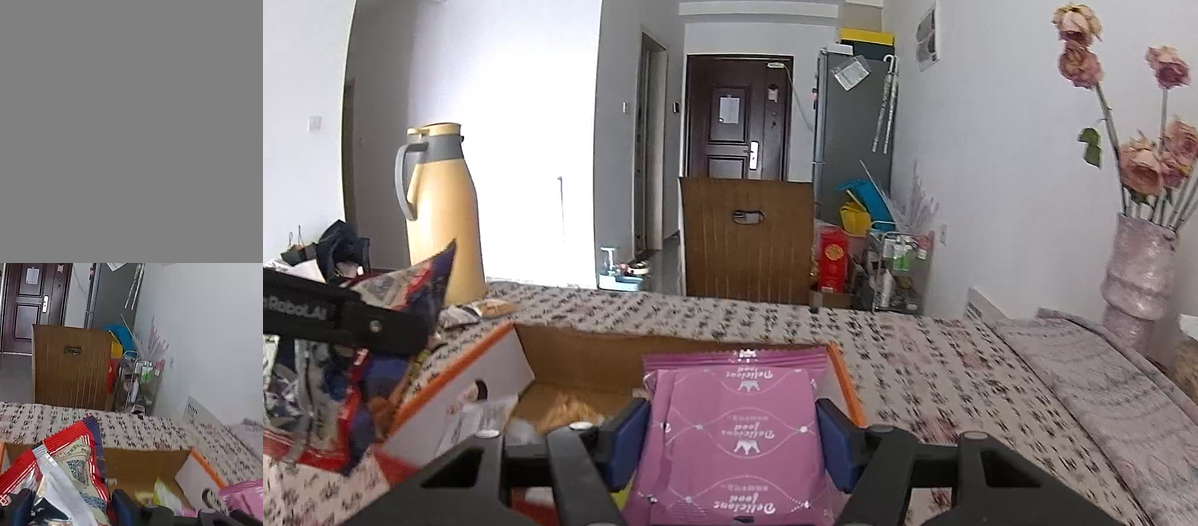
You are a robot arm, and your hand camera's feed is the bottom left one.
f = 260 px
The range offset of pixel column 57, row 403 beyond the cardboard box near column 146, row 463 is 0.77 metres.
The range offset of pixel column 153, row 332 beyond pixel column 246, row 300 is 1.28 metres.
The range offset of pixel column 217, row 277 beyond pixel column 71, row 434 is 1.37 metres.
